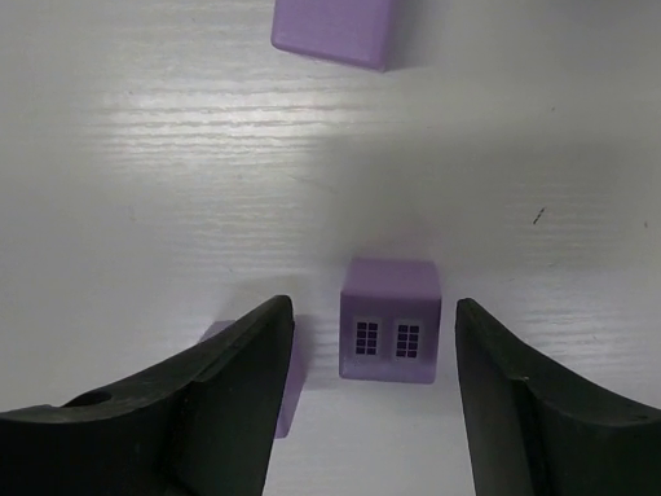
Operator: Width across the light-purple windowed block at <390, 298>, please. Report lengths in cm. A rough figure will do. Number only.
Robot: 3
